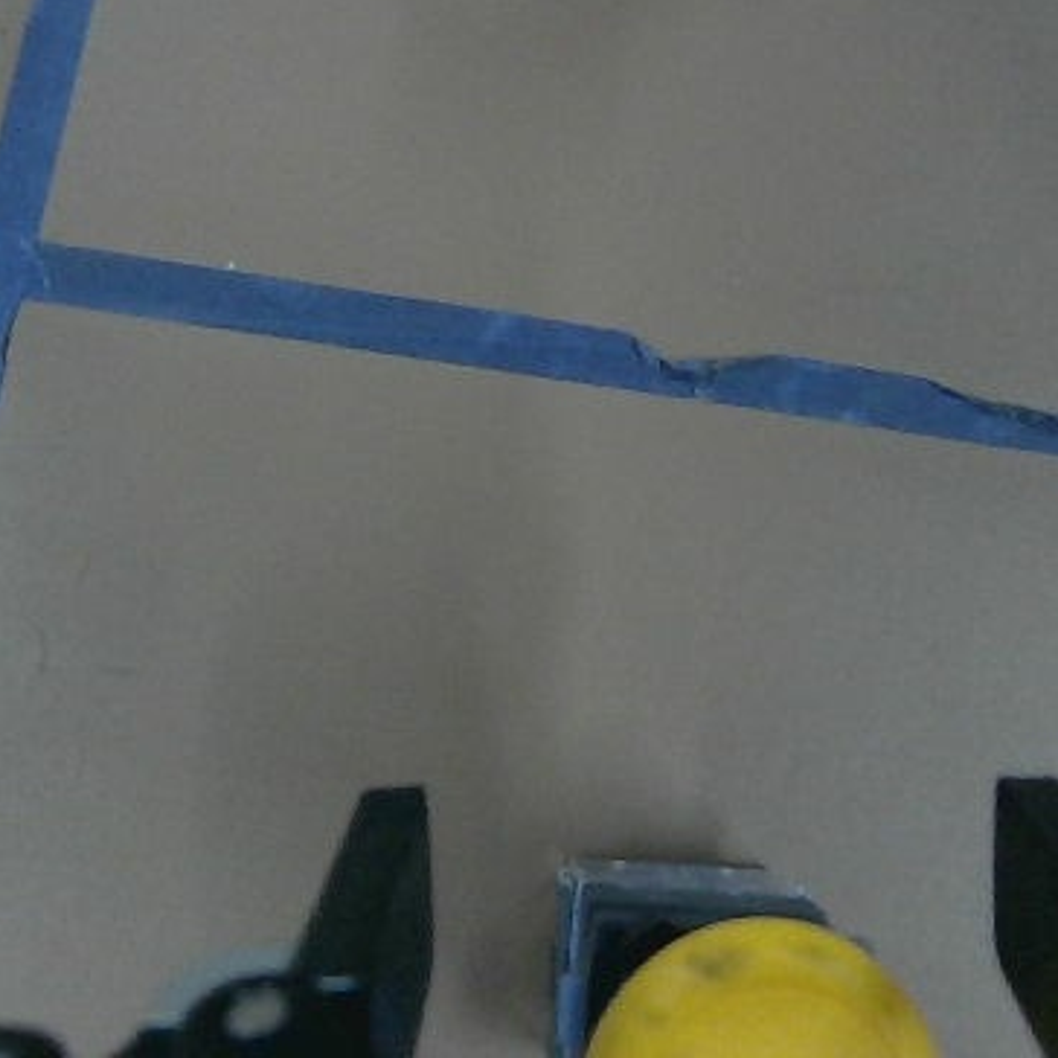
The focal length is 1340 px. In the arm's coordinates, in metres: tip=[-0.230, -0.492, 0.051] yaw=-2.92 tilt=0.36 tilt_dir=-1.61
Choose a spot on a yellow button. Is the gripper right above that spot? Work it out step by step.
Yellow button: at (748, 986)
Going straight down, the gripper lands at: (656, 823)
Error right in the picture ≈ -0.001 m
Error up in the picture ≈ -0.009 m
Picture right, in the arm's axes = (cos(yaw), sin(yaw)) = (cos(-2.92), sin(-2.92)) = (-0.976, -0.220)
Picture up, in the arm's axes = (-sin(yaw), cos(yaw)) = (0.220, -0.976)
Move = error right × picture right + error up × picture up = -0.001 × (-0.976, -0.220) + (-0.009) × (0.220, -0.976) = (-0.001, 0.009) m
New position = tip + move = (-0.230, -0.492) + (-0.001, 0.009) = (-0.231, -0.483) m
Distance to move = √((-0.001)² + 0.009²) = 0.009 m
Lined up (within 0.02 m)? 0.009 < 0.02, so yes
